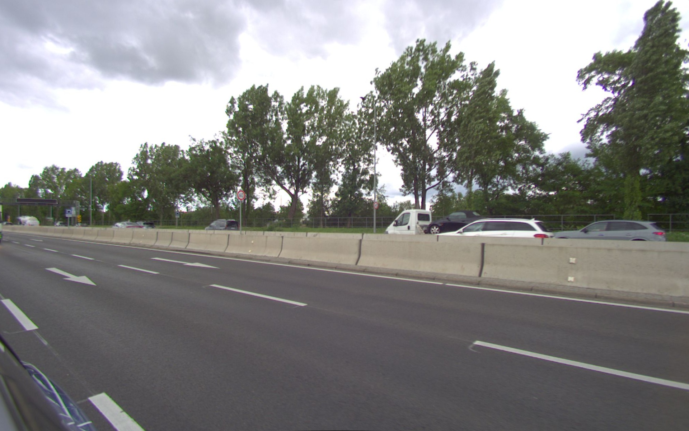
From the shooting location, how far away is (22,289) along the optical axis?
8253 mm

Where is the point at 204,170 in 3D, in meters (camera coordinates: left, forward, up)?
(16.55, 43.90, 5.22)

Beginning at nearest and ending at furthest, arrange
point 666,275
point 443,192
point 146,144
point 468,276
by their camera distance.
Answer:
point 666,275 → point 468,276 → point 443,192 → point 146,144

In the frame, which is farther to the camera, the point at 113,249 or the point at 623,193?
the point at 623,193

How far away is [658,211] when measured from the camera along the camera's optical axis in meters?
24.7

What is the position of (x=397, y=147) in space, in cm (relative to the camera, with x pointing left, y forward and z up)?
(-579, 3558, 643)

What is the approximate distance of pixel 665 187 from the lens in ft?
78.2

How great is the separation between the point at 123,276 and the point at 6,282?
267cm

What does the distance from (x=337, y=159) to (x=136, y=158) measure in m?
50.0

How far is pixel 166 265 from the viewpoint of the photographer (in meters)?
12.0

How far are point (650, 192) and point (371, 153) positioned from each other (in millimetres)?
25953

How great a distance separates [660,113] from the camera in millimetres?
19596

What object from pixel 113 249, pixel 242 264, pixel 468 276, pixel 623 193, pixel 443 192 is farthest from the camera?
pixel 443 192

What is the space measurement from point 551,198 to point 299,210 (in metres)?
35.5

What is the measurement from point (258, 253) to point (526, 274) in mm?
9076

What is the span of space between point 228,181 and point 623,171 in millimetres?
39486

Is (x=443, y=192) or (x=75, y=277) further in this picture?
(x=443, y=192)

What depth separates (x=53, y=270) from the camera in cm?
1142

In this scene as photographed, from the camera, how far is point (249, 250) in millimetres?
13784

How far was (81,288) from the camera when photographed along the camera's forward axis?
26.6 feet

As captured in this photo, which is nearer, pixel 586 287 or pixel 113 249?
pixel 586 287

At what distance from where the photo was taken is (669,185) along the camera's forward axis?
23.5 metres

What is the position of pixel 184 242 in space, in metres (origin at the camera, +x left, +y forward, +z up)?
(7.56, 17.49, -1.34)
